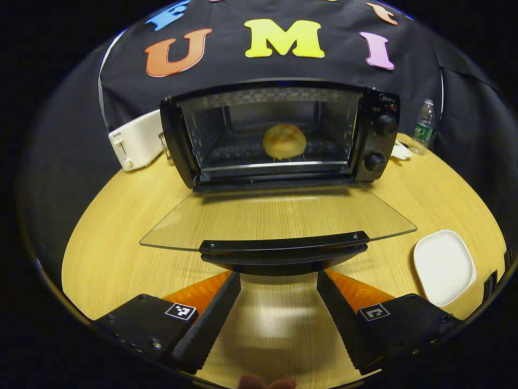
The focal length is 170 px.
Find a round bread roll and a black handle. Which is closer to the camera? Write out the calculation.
Round bread roll: at (284, 141), depth: about 24.3 cm
Black handle: at (284, 249), depth: about 10.9 cm
Compare the depths: 10.9 < 24.3
Closer: black handle
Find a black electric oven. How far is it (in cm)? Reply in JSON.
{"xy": [371, 135], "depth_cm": 20.0}
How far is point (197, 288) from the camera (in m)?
0.103
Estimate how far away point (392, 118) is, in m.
0.174
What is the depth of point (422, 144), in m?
0.352
